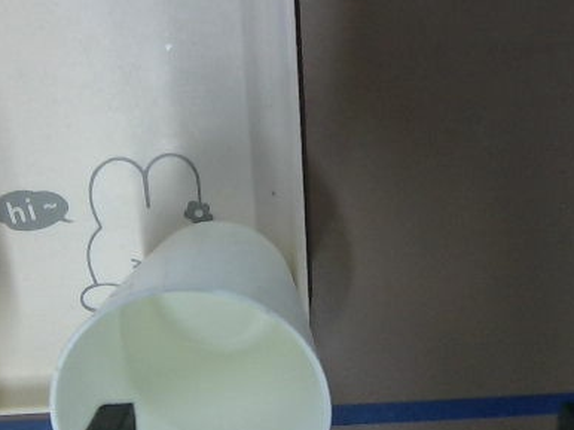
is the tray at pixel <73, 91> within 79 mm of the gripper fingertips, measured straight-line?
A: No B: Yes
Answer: A
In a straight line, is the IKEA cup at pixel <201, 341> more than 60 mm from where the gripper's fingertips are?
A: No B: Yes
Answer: B
